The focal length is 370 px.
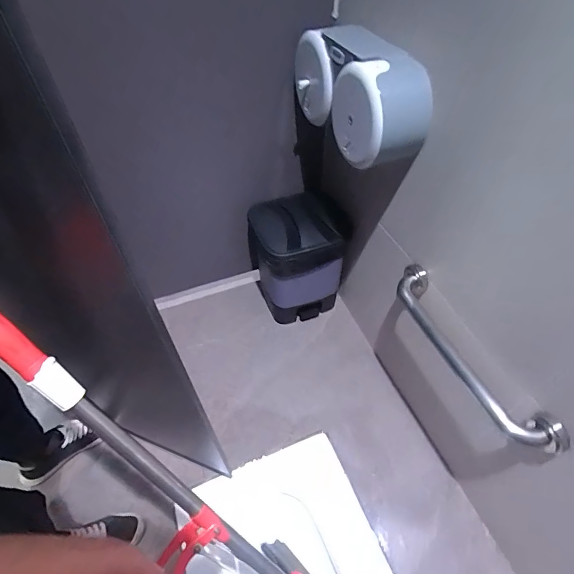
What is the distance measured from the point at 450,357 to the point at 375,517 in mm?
475

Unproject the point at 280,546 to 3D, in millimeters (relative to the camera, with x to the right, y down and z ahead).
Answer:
(-12, 529, 753)

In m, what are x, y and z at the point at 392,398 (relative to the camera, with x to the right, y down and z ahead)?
(0.302, 0.318, 1.054)

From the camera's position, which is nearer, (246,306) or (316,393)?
(316,393)

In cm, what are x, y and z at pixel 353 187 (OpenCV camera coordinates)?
(19.1, -28.5, 106.2)

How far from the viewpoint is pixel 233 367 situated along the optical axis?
1136mm

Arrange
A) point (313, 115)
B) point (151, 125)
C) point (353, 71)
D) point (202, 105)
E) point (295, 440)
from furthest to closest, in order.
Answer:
point (151, 125) → point (202, 105) → point (295, 440) → point (313, 115) → point (353, 71)

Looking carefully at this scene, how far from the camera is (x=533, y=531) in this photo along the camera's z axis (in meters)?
0.809

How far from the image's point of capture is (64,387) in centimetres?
38.4

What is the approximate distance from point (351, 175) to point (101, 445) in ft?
3.254

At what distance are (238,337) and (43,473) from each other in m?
0.607

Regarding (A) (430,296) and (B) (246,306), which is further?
(B) (246,306)

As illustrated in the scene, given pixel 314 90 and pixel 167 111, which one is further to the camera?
pixel 167 111

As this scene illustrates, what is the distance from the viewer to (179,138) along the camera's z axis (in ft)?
3.966

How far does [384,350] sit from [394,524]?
44.3 cm

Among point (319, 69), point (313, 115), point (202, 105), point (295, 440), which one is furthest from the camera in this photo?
point (202, 105)

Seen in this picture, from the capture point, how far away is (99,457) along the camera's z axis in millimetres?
970

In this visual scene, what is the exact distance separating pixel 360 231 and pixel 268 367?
0.522 metres

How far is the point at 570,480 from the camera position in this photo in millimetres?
774

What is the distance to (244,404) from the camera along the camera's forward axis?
3.465 ft

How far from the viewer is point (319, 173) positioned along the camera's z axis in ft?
3.538

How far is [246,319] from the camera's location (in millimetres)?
1244

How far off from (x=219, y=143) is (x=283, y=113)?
27.6 centimetres
